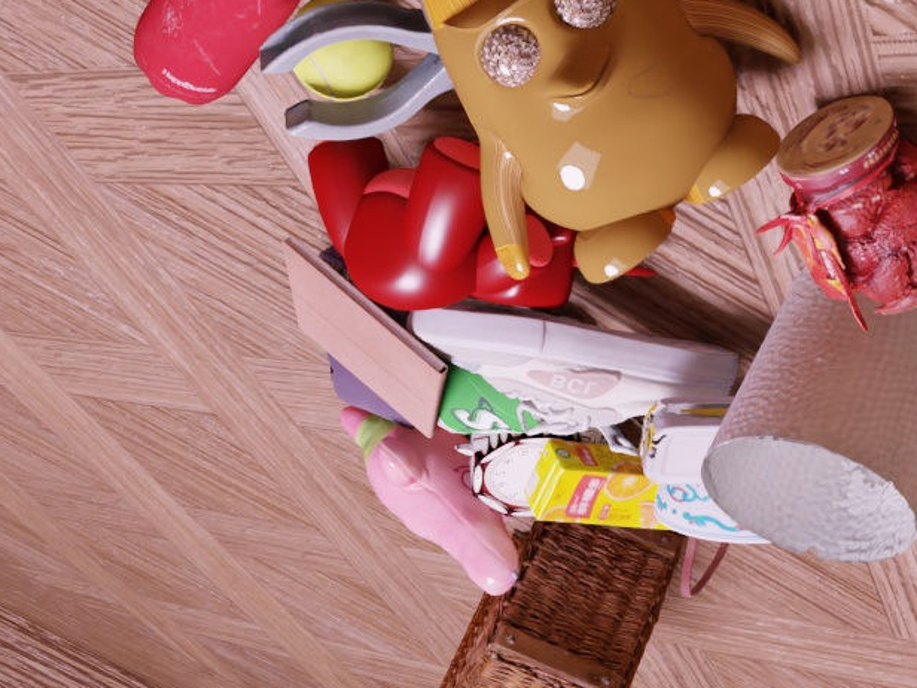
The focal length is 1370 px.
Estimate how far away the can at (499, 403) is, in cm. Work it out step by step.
Endpoints: (437, 422), (578, 423)
Actual span ≈ 11.0 cm
Span in pixels = √((578 - 437)² + (423 - 422)²) = 141 px
Distance = focal length × actual span / span in pixels = 1370 × 11.0 / 141 = 106.9 cm
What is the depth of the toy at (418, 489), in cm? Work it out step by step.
Endpoints: (376, 416), (489, 595)
Actual span ≈ 19.1 cm
Span in pixels = √((489 - 376)² + (595 - 416)²) = 212 px
Distance = focal length × actual span / span in pixels = 1370 × 19.1 / 212 = 123.4 cm
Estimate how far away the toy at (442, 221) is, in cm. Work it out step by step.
Endpoints: (327, 237), (576, 232)
Actual span ≈ 16.2 cm
Span in pixels = √((576 - 327)² + (237 - 232)²) = 249 px
Distance = focal length × actual span / span in pixels = 1370 × 16.2 / 249 = 89.1 cm
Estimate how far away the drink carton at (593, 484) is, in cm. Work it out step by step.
Endpoints: (528, 478), (656, 489)
Actual span ≈ 10.6 cm
Span in pixels = √((656 - 528)² + (489 - 478)²) = 128 px
Distance = focal length × actual span / span in pixels = 1370 × 10.6 / 128 = 113.5 cm
